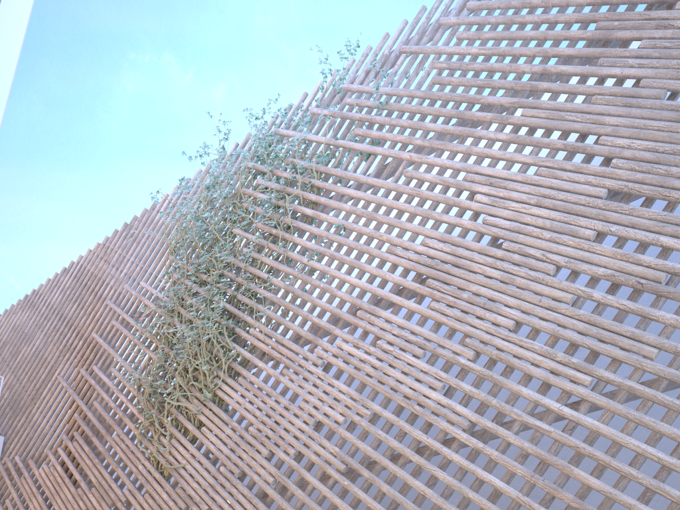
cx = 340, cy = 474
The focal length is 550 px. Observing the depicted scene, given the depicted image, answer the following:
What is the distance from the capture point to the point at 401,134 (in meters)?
2.70

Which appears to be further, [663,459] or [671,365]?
[671,365]

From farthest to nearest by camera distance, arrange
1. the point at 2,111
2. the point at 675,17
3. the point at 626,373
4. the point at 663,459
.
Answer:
the point at 626,373
the point at 675,17
the point at 663,459
the point at 2,111

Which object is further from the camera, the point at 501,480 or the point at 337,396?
the point at 337,396

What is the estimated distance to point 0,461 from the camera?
3.97 meters

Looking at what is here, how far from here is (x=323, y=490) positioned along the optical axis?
7.31 feet

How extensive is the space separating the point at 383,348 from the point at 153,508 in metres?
1.44

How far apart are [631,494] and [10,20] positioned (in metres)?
2.87

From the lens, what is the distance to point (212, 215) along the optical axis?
339cm

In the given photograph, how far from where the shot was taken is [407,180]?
258cm

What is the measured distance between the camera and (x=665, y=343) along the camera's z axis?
5.46ft

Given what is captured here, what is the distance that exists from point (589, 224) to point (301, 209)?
1506 mm

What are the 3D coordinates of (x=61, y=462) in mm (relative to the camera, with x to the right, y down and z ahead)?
(-1829, -80, 3587)

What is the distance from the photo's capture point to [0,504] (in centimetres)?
377

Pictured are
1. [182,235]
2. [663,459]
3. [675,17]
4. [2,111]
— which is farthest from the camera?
[182,235]

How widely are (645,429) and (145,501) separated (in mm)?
2583

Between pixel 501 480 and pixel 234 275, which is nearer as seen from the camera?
pixel 501 480

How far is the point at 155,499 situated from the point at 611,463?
2130 millimetres

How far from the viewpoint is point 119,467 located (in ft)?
10.2

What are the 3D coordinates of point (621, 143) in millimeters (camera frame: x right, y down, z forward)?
(1003, -1181, 1949)

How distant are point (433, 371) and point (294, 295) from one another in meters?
1.04

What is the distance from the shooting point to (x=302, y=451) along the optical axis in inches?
92.9

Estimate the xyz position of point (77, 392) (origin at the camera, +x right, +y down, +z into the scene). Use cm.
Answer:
(-180, -57, 375)
